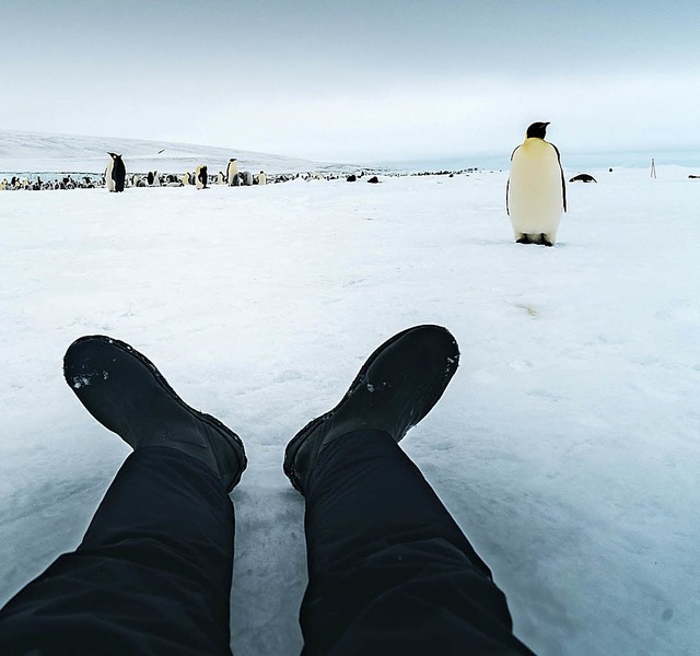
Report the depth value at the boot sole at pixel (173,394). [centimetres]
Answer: Close to 115.4 cm.
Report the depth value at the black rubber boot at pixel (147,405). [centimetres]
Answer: Close to 110.7 cm.
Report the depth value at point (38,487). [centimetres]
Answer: Close to 111.4 cm.
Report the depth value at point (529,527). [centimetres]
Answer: Close to 103.0 cm.
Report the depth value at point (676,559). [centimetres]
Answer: Close to 96.8 cm.
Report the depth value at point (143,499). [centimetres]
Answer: Close to 86.9 cm.
